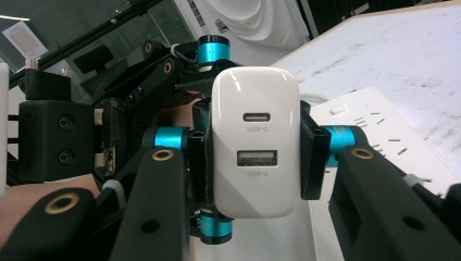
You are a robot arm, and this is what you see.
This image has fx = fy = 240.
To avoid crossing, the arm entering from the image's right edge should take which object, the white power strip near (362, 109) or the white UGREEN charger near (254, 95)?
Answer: the white power strip
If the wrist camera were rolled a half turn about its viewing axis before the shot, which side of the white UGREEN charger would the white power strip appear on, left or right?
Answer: left
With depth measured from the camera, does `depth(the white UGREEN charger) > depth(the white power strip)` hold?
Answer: no
